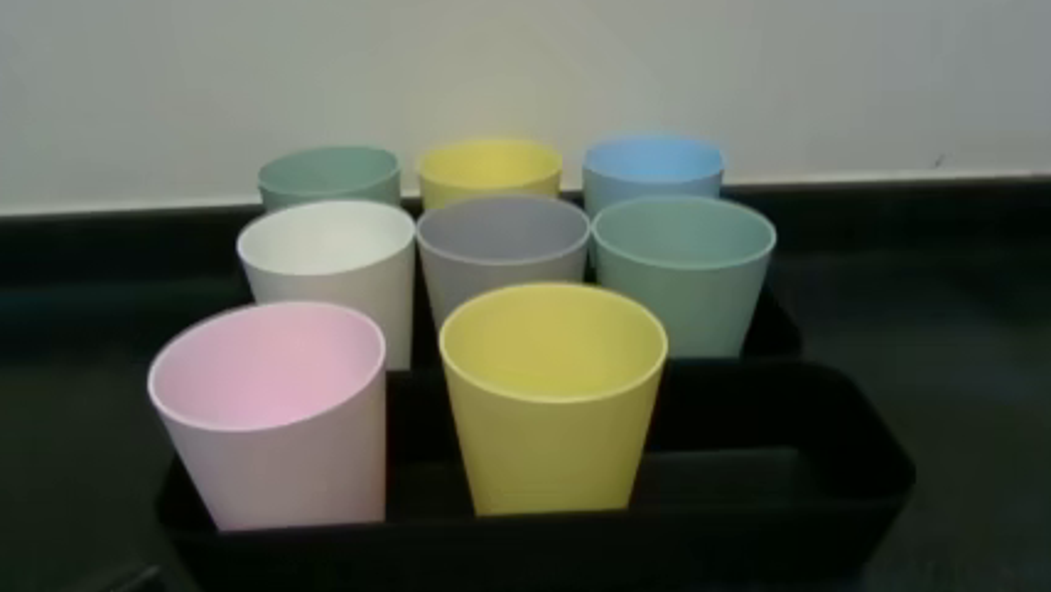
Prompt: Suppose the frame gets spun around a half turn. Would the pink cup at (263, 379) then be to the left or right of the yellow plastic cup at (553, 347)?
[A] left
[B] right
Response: [B]

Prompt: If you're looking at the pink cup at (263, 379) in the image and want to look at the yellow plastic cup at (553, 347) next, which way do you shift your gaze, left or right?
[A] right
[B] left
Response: [A]

